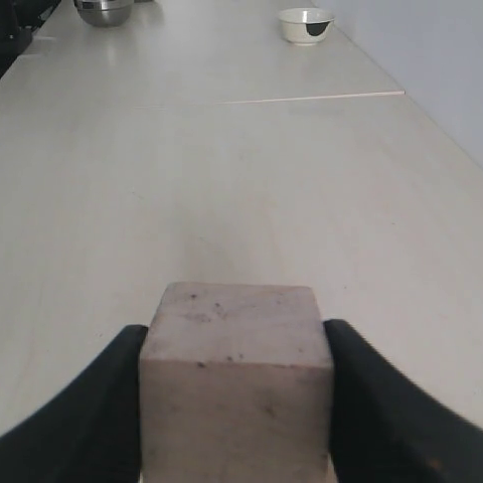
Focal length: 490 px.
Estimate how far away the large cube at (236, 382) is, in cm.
9.2
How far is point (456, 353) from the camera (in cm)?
39.8
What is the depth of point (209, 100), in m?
0.81
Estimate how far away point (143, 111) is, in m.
0.78
